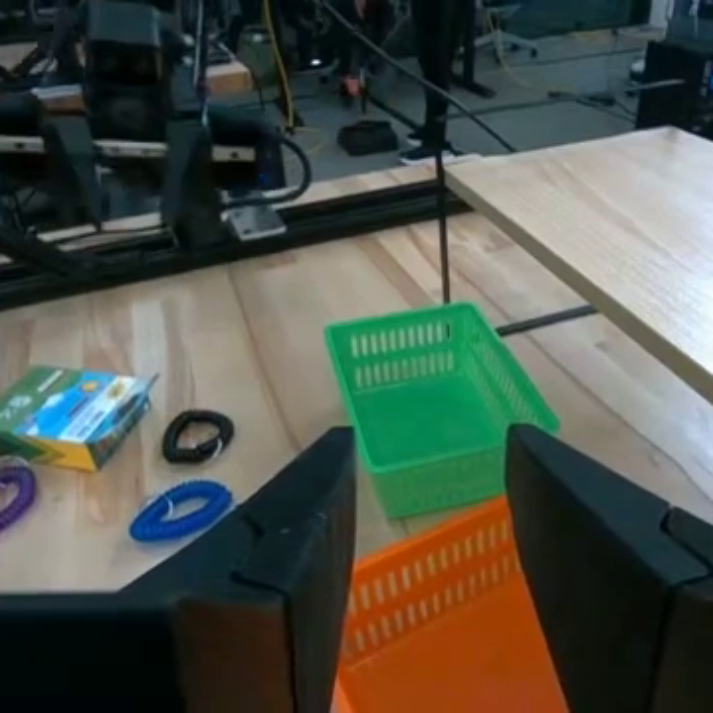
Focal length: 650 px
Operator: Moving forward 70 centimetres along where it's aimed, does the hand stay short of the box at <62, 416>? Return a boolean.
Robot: false
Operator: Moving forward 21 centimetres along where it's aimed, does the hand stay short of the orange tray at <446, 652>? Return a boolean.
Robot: false
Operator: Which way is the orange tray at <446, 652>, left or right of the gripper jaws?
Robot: right
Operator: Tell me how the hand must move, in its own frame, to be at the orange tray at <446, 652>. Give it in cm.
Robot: right 2.0 / down 18.6 / forward 14.3
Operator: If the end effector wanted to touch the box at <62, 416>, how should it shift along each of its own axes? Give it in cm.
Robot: left 23.0 / down 13.9 / forward 30.0
